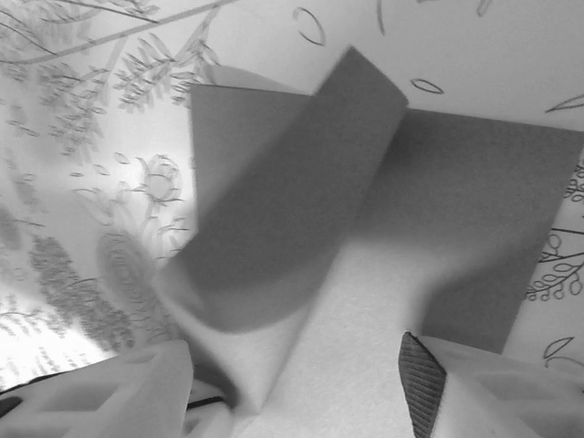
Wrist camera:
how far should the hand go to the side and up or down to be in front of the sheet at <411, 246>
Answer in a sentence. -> Adjust 3.0 centimeters right and 2.5 centimeters up.
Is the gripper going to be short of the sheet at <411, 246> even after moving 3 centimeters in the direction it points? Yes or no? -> No.
